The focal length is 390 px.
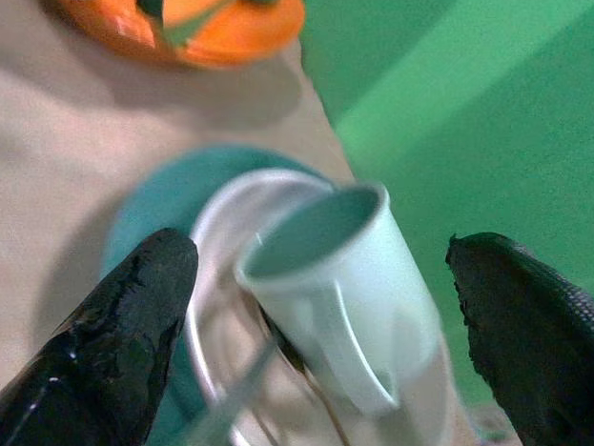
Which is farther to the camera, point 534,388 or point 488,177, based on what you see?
point 488,177

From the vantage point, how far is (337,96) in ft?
1.290

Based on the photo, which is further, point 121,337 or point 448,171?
point 448,171

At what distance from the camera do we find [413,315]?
16.2 cm

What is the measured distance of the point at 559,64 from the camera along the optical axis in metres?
0.262

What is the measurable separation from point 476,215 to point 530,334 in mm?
250

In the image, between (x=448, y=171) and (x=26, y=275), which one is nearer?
(x=26, y=275)

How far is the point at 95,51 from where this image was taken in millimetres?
243

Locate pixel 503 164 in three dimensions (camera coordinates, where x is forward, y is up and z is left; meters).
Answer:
(0.286, 0.044, -0.154)

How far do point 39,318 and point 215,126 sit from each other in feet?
0.567

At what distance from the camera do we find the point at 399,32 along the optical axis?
34.7 centimetres

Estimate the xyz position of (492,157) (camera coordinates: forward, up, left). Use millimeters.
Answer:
(291, 50, -148)

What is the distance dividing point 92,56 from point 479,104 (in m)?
0.276

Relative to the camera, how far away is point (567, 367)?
0.201 feet

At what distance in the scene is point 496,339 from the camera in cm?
8.1

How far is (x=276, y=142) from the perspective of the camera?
32.2 centimetres

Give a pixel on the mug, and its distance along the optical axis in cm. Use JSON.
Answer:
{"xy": [345, 271], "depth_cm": 14.2}

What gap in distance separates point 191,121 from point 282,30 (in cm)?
10.0
